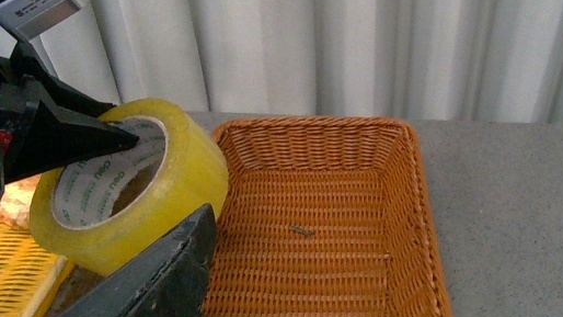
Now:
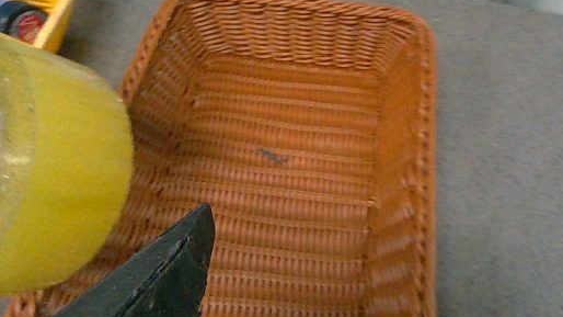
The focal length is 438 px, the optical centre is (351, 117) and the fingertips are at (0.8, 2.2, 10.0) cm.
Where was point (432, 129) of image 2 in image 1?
[423, 185]
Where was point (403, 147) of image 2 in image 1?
[405, 204]
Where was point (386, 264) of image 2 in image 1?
[405, 296]
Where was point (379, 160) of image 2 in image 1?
[388, 225]
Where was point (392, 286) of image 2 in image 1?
[414, 312]
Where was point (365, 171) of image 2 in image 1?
[378, 235]
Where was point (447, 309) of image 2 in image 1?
out of view
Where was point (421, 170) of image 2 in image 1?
[421, 212]
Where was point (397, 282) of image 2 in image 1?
[417, 307]
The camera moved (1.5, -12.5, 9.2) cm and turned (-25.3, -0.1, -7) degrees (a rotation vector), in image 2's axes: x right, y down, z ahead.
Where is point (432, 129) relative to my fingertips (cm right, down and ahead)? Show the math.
In image 1: (423, 185)
Lens distortion: small
With the camera's turn undone = (423, 185) rotated by (25.3, 0.1, 7) degrees = (429, -3)
Parallax in y = -3 − 129 = -132 px
Pixels from centre = -3 − 117 = -120 px
Depth = (focal length × move down − pixels from centre × move ahead) / parallax = (438 × (-12.5) − (-120) × 9.2) / (-132) = (-5475 − (-1104)) / (-132) = -4371 / (-132) = 33.1 cm
Right of the camera = (x − centre x) × depth / focal length = (432 − 351) × 33.1 / 438 = 6.1 cm
Down from the camera = (y − centre y) × depth / focal length = (129 − 117) × 33.1 / 438 = 0.9 cm
From the fingertips = (right, down, depth) − fingertips = (6.1, 0.9, 33.1) − (0.8, 2.2, 10.0) = (5.3, -1.3, 23.1) cm
Is that point where the fingertips would close? no
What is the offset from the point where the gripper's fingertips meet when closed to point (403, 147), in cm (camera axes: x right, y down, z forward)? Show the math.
In image 1: (405, 204)
Lens distortion: small
With the camera's turn undone = (405, 204) rotated by (25.3, 0.1, 7) degrees = (407, 14)
Parallax in y = 14 − 147 = -133 px
Pixels from centre = 14 − 117 = -103 px
Depth = (focal length × move down − pixels from centre × move ahead) / parallax = (438 × (-12.5) − (-103) × 9.2) / (-133) = (-5475 − (-947.6)) / (-133) = -4527.4 / (-133) = 34.0 cm
Right of the camera = (x − centre x) × depth / focal length = (403 − 351) × 34.0 / 438 = 4.0 cm
Down from the camera = (y − centre y) × depth / focal length = (147 − 117) × 34.0 / 438 = 2.3 cm
From the fingertips = (right, down, depth) − fingertips = (4.0, 2.3, 34.0) − (0.8, 2.2, 10.0) = (3.2, 0.1, 24.0) cm
Is that point where the fingertips would close? no
